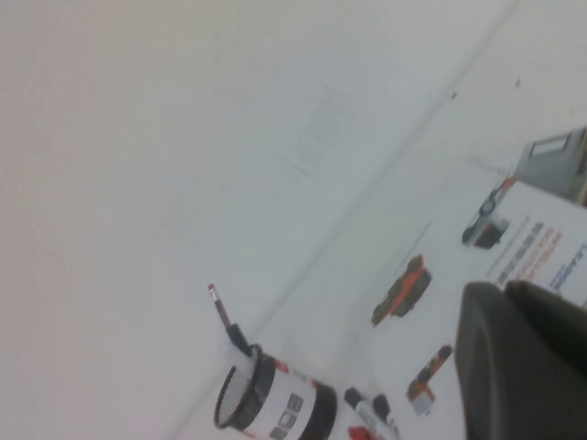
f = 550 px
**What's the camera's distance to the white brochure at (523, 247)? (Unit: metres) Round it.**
Maybe 0.45 m.

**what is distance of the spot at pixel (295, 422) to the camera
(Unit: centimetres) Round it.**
I'd estimate 57 cm.

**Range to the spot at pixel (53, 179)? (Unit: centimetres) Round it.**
It's 82 cm away.

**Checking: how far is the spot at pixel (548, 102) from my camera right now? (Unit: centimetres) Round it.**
53 cm or so.

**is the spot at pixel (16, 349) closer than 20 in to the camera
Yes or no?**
No

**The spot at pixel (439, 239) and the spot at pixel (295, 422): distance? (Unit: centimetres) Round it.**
Around 24 cm, point to point.

